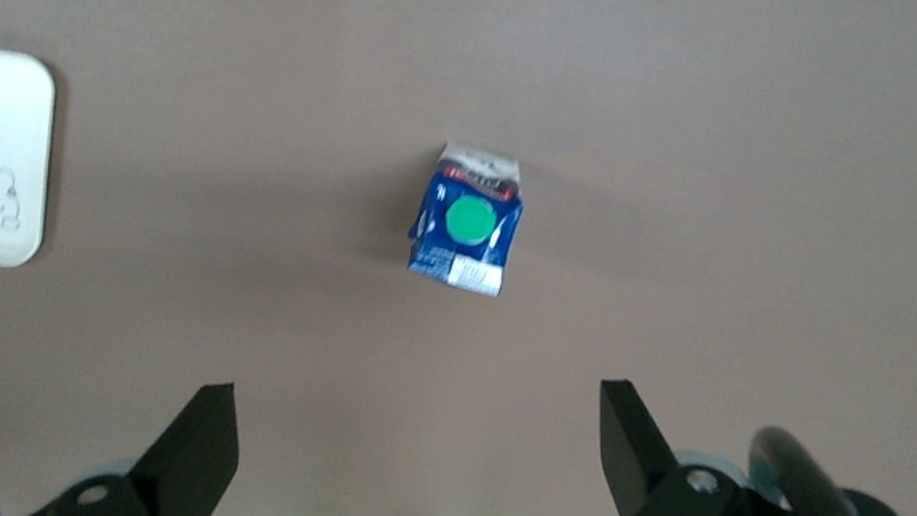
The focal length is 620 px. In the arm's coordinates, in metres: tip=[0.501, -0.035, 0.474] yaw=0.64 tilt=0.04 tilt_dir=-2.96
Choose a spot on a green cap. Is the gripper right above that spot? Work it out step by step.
Green cap: at (472, 219)
Where the gripper would land: (455, 206)
Error right in the picture ≈ 0.013 m
Error up in the picture ≈ -0.010 m
Picture right, in the arm's axes = (cos(yaw), sin(yaw)) = (cos(0.64), sin(0.64)) = (0.802, 0.597)
Picture up, in the arm's axes = (-sin(yaw), cos(yaw)) = (-0.597, 0.802)
Move = error right · picture right + error up · picture up = 0.013 · (0.802, 0.597) + (-0.010) · (-0.597, 0.802) = (0.016, 0.000) m
New position = tip + move = (0.501, -0.035) + (0.016, 0.000) = (0.517, -0.035) m
Distance to move = √(0.016² + 0.000²) = 0.016 m
Lined up (within 0.02 m)? 0.016 < 0.02, so yes
